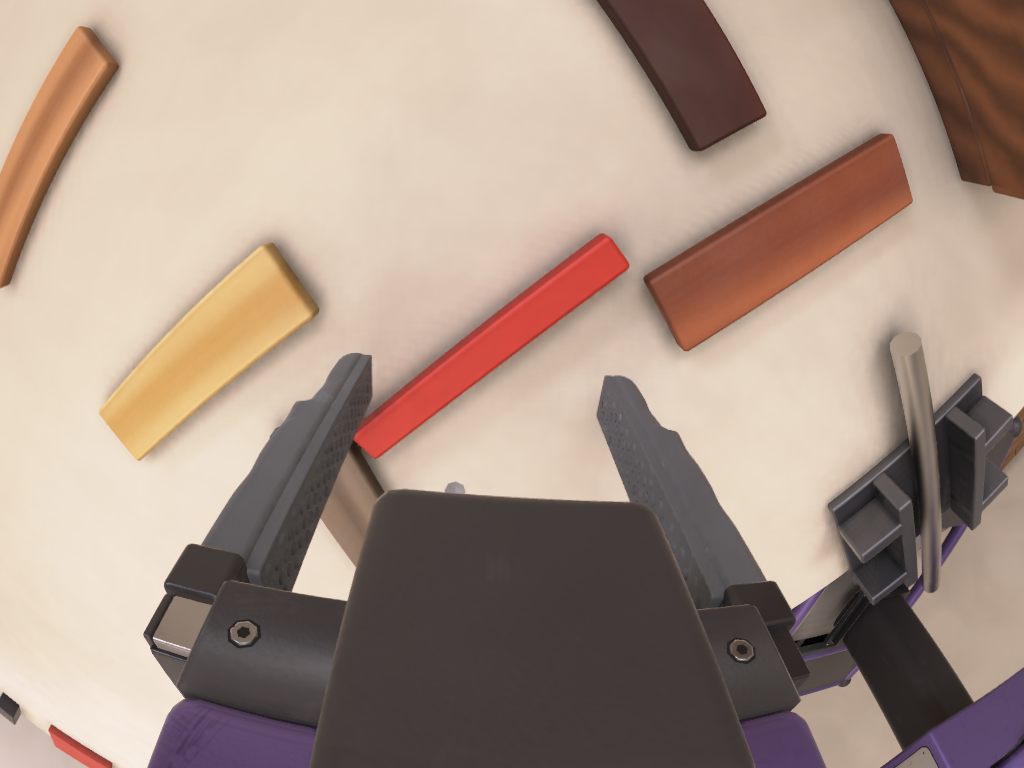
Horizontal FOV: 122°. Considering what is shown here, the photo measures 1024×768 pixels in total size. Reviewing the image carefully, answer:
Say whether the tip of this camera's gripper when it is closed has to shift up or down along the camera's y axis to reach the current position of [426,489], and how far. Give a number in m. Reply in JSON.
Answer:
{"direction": "down", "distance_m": 0.049}

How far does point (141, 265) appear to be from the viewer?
0.164 metres

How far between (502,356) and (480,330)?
13 mm

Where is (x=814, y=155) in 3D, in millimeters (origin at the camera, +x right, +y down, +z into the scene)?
(127, -96, 159)

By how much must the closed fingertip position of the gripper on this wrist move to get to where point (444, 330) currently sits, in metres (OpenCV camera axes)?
(-0.018, -0.022, 0.018)

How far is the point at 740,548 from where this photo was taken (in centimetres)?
9.0

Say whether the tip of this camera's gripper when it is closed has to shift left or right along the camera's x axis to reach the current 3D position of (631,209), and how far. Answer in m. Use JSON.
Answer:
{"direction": "right", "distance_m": 0.053}

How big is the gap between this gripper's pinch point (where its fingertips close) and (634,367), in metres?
0.067

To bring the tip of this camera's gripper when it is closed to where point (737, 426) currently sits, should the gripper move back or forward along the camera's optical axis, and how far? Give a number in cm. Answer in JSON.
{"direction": "forward", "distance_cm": 4.5}

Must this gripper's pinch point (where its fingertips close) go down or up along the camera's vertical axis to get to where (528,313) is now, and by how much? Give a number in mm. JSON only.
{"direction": "up", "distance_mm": 26}

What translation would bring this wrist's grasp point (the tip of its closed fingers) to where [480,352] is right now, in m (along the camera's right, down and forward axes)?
(-0.003, -0.012, 0.010)

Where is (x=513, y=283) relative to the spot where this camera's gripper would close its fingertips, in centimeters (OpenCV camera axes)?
(0.9, -3.9, 1.1)

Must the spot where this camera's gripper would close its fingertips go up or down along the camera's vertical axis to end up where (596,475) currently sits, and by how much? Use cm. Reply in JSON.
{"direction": "down", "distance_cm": 4.2}

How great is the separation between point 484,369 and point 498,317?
0.021 metres

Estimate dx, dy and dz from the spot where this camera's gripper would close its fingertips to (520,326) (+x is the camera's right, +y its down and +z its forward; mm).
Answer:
(12, -22, 6)

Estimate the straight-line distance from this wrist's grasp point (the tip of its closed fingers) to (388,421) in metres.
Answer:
0.048

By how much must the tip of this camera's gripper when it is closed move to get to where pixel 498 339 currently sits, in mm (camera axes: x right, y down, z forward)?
(4, -17, 8)

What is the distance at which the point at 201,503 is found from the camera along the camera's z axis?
220mm

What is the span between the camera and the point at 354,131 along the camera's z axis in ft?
0.497

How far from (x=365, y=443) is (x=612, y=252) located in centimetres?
12.3
